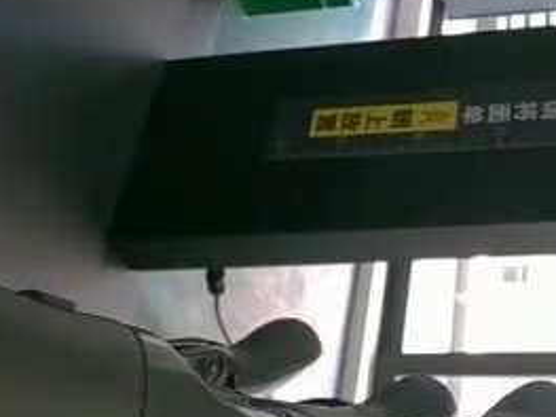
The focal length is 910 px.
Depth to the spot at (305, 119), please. 22.9 inches
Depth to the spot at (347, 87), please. 22.9 inches
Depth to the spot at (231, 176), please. 22.8 inches
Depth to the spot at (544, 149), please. 19.8 inches
